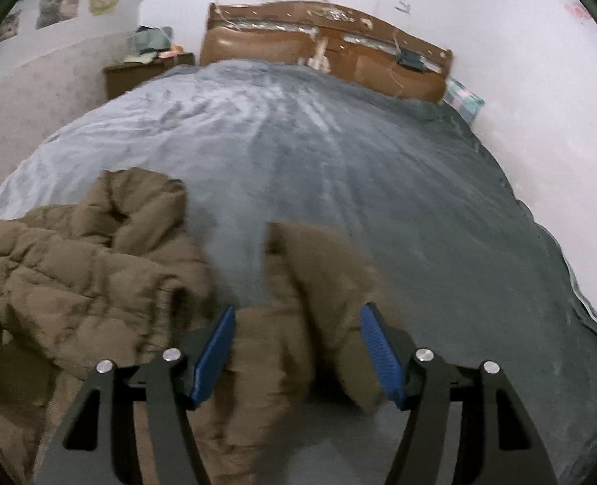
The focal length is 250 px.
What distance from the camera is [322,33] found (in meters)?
1.19

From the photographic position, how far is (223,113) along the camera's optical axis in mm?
683

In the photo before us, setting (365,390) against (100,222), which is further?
(100,222)

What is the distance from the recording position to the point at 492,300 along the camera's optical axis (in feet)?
1.14

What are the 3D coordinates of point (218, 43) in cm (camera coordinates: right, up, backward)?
(-55.9, 138.4, -124.1)

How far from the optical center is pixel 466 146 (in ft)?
3.08

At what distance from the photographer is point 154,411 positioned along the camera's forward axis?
46mm

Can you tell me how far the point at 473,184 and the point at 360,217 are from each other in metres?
0.55

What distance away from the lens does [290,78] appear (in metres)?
1.05

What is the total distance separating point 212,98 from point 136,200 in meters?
0.67

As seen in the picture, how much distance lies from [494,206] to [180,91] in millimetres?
1253

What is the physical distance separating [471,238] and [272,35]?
166.5cm

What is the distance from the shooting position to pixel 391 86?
1.28m

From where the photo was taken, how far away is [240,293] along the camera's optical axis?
0.974 feet

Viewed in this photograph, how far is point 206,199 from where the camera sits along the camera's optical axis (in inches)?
15.57

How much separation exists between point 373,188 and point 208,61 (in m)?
1.60

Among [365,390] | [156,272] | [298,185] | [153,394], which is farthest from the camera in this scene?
[298,185]

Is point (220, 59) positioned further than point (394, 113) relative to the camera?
Yes

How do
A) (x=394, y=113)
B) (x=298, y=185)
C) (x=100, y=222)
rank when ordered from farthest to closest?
1. (x=394, y=113)
2. (x=298, y=185)
3. (x=100, y=222)

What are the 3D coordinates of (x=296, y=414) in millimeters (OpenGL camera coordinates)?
(-2, -174, -207)

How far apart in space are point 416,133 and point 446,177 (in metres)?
0.37

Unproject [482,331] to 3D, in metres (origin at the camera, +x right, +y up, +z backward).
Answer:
(0.302, -0.147, -0.302)

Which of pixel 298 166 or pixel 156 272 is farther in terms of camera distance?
pixel 298 166
